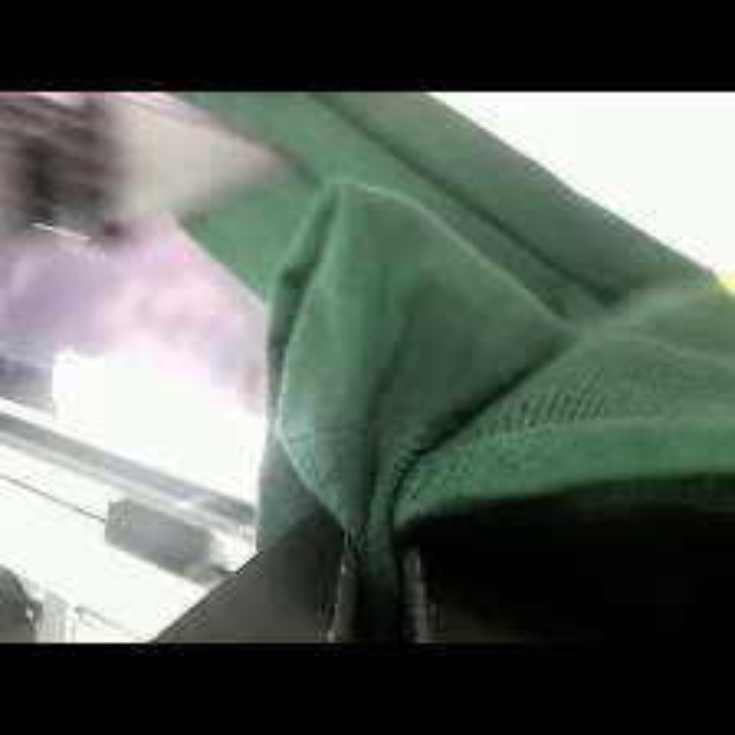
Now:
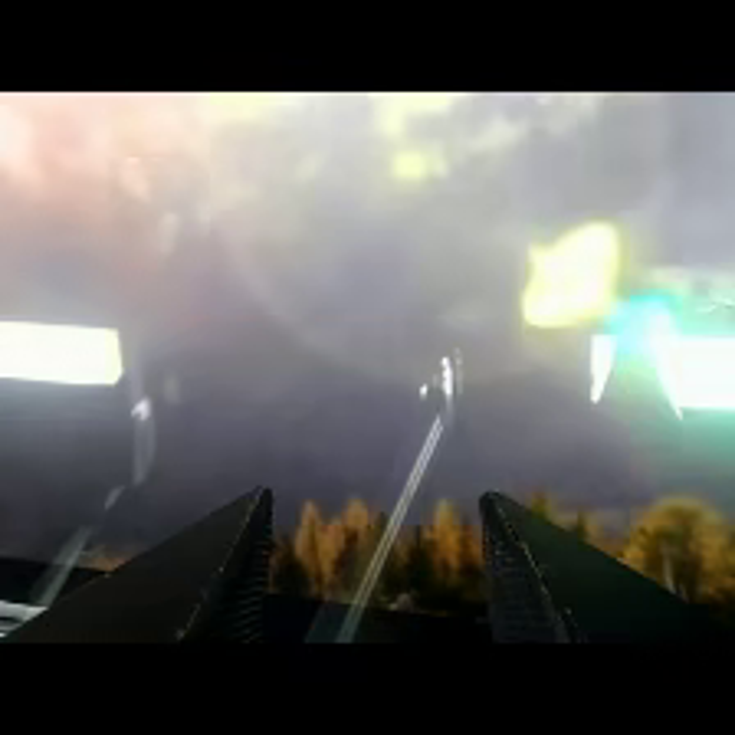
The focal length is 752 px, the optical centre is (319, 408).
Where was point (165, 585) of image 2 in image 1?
on the gripper
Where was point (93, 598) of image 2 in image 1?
on the gripper
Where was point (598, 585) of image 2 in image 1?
on the gripper
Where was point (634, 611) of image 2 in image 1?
on the gripper
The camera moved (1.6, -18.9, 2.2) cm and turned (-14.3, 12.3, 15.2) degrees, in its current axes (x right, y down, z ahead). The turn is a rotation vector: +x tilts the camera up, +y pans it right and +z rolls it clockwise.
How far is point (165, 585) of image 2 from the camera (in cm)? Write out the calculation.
In image 1: it moves with the camera, so can't triangulate
Estimated depth ≈ 12.0 cm
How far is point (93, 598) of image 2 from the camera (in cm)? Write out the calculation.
In image 1: it moves with the camera, so can't triangulate
Estimated depth ≈ 11.4 cm
